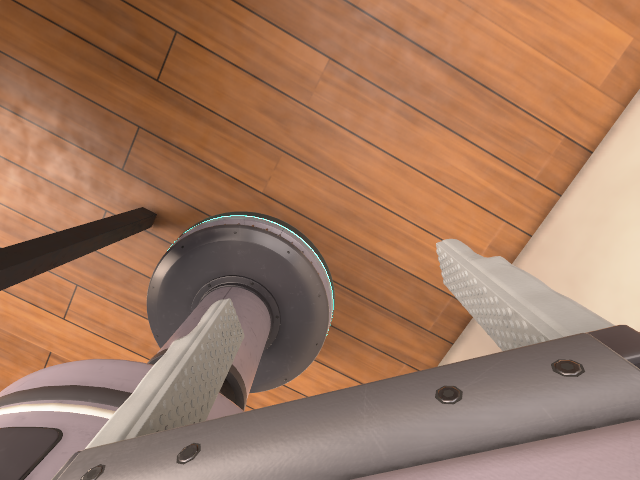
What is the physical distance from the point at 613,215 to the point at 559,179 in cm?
20.7

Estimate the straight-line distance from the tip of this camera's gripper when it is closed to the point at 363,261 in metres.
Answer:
0.831

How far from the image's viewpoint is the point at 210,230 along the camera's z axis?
72.4 centimetres

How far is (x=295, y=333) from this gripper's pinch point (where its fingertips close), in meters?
0.615

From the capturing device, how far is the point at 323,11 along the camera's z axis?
0.850 meters

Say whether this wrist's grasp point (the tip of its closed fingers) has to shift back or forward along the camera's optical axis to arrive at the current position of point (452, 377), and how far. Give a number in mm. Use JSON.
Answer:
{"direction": "back", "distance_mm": 118}

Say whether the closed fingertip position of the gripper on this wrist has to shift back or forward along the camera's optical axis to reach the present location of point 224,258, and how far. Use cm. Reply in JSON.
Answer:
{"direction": "forward", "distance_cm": 54.6}

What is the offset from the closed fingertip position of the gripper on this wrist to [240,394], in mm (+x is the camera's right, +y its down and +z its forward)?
(-123, 196, 317)

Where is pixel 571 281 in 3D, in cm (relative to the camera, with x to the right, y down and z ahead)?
(56.2, 9.3, 77.4)

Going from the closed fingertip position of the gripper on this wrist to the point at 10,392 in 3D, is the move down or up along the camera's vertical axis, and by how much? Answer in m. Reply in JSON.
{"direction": "down", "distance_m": 0.100}

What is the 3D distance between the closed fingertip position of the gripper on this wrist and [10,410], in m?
0.264

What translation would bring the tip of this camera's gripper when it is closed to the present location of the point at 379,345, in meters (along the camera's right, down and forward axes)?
(0.175, 0.299, 0.887)

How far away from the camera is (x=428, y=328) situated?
3.451 feet

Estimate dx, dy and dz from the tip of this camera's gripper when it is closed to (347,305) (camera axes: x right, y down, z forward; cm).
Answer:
(7.4, 17.0, 85.7)

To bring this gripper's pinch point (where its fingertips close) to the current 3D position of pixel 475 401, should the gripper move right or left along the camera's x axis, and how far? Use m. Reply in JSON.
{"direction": "right", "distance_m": 0.018}

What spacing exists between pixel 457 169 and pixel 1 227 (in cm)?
131.0

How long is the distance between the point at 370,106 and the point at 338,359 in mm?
749

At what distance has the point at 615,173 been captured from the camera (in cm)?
81.1

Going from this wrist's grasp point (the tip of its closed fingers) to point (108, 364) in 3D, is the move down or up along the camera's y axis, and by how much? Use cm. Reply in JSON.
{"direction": "down", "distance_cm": 8.3}

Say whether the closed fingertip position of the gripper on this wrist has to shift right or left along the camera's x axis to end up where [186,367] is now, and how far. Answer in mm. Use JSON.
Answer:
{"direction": "left", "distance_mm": 58}
